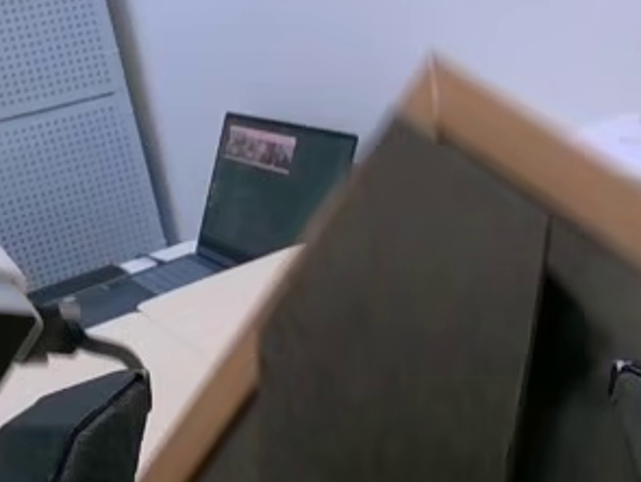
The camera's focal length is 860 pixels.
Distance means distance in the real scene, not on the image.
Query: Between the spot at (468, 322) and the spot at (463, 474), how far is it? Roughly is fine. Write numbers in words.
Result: one inch
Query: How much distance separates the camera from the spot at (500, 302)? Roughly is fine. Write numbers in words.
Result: five inches
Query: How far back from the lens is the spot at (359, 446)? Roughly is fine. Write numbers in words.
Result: five inches
